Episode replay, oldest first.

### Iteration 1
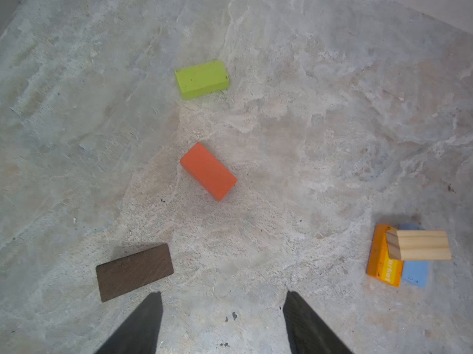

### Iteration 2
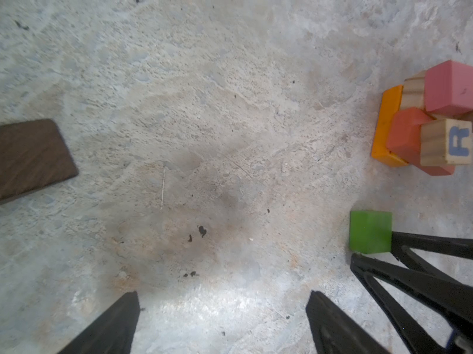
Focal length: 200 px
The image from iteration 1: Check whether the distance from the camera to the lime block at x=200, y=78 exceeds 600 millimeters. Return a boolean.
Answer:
False
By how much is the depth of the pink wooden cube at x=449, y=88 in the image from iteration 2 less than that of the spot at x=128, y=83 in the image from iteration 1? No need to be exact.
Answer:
89 millimeters
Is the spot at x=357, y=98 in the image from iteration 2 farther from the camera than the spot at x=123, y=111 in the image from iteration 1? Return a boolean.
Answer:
False
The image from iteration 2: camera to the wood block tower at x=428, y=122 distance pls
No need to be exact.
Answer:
~155 millimeters
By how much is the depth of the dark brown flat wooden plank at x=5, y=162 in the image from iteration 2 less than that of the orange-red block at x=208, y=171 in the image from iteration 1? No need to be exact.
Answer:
133 millimeters
